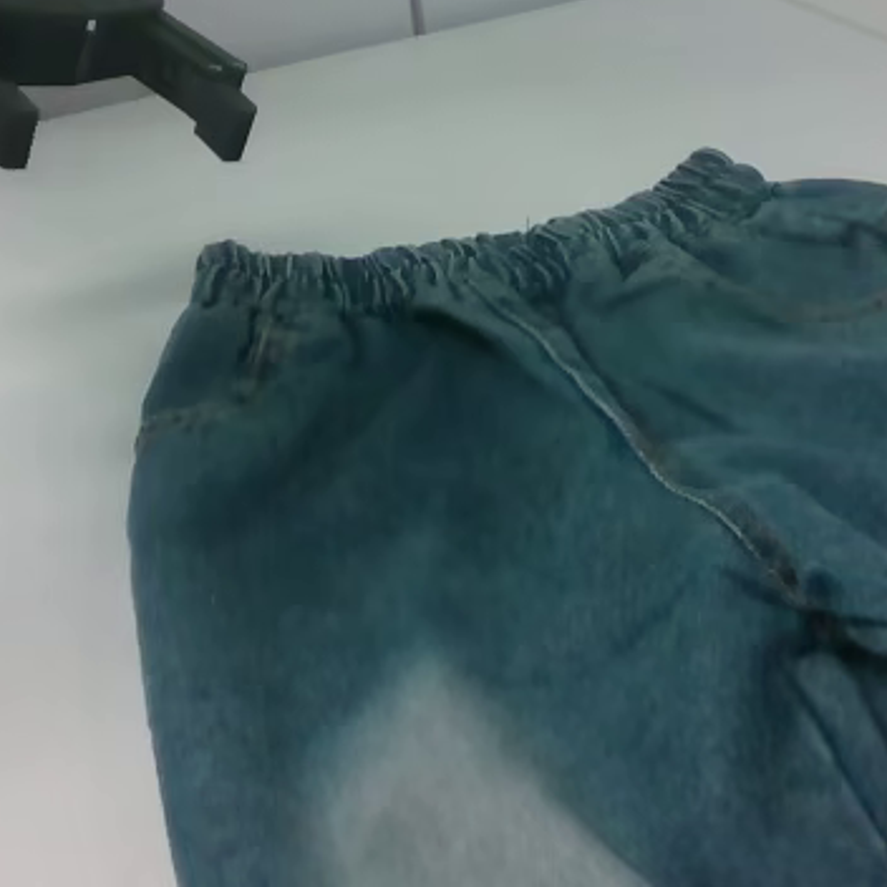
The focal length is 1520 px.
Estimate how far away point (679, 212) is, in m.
0.635
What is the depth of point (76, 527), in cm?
51.4
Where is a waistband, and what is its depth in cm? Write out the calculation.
Position in the image: (706, 187)
Edge pixels: (198, 303), (769, 192)
Size in the image = sqrt((769 - 198)^2 + (303 - 192)^2) = 582 px
Real size ≈ 24.0 cm
Distance = focal length * real size / size in the image = 1520 * 24.0 / 582 = 62.7 cm
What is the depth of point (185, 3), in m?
0.913
